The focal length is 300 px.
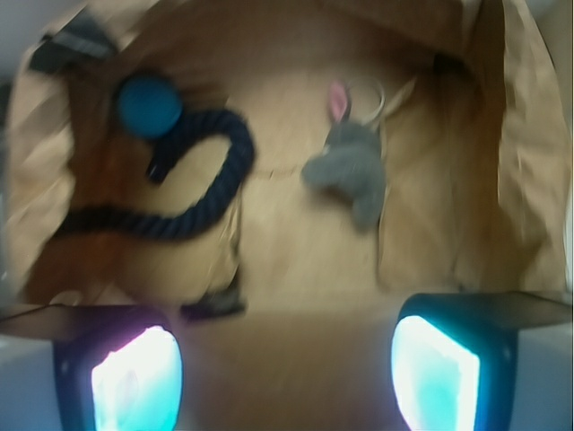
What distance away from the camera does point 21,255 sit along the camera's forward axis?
0.117 m

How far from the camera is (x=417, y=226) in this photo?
8.28 inches

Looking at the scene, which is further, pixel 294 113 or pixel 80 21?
pixel 294 113

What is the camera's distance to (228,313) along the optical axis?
0.732 ft

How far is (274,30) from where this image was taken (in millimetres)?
192

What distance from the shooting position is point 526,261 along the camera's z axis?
11.5 centimetres

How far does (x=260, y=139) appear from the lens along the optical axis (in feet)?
0.725

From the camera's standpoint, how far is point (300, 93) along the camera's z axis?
217 millimetres

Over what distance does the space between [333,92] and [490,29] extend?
3.86 inches

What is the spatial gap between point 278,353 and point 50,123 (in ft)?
0.659

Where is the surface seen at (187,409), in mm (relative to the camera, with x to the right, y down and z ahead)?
(-68, 150, 227)

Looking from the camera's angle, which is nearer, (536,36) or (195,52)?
(536,36)

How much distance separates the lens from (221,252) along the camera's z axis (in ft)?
0.715

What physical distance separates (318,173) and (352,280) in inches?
3.54

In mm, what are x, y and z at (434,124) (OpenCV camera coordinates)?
(116, -68, 207)

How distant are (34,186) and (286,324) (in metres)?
0.177

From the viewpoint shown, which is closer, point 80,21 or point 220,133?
point 80,21

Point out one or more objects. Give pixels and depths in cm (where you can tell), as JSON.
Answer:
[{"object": "mouse", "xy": [354, 166], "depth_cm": 17.2}, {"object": "ball", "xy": [147, 102], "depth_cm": 19.3}, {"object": "ring", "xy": [382, 97]}]
